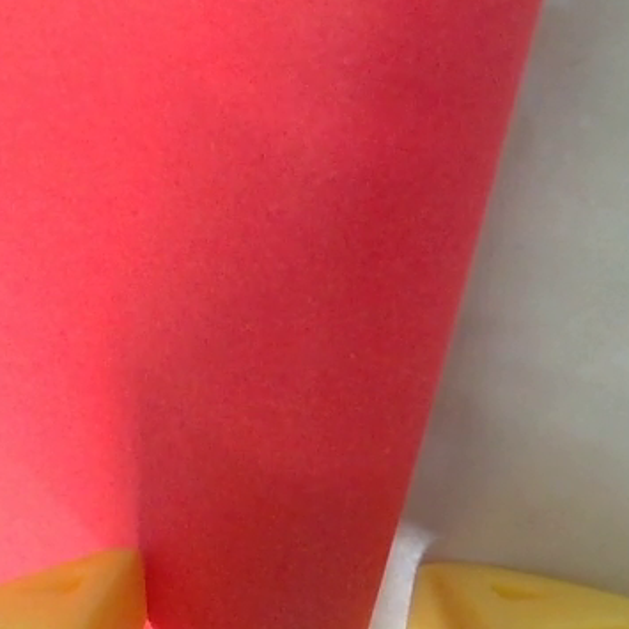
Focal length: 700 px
What lateral offset do the fingertips have to make up to be aligned with the red sheet located at (x=174, y=133)? (in inches) left 0.5
How far forward until the jaws are level with the red sheet located at (x=174, y=133)? (in inches) Digits only. 0.3
camera view, up or down, to get the fingers pointed at the red sheet located at (x=174, y=133) up
